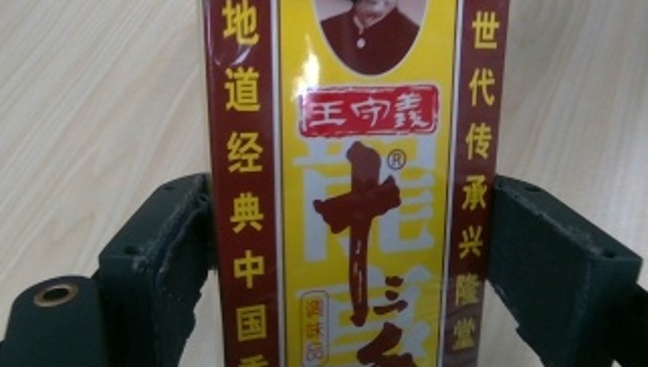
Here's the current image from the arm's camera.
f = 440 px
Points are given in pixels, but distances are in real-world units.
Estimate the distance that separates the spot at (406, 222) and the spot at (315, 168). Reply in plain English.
Around 0.022 m.

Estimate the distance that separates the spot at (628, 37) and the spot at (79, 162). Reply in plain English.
Around 0.263 m.

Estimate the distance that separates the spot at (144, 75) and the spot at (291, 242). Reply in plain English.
Around 0.204 m.

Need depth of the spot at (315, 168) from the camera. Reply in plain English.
Roughly 0.079 m from the viewpoint.

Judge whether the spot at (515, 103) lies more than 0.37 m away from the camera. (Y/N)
N

